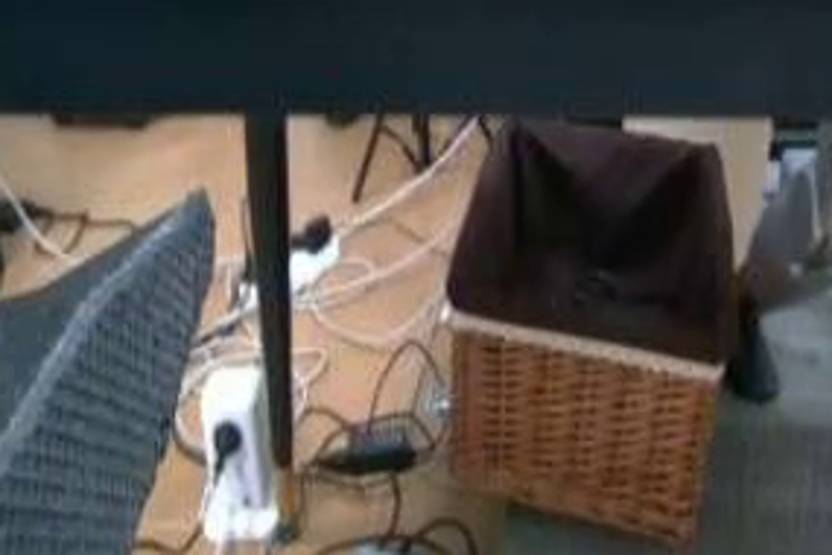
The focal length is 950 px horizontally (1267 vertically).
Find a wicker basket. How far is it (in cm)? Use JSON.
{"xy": [582, 427], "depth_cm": 106.5}
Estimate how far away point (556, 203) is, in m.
1.398
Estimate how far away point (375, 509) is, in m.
1.315
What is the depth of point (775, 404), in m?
1.293
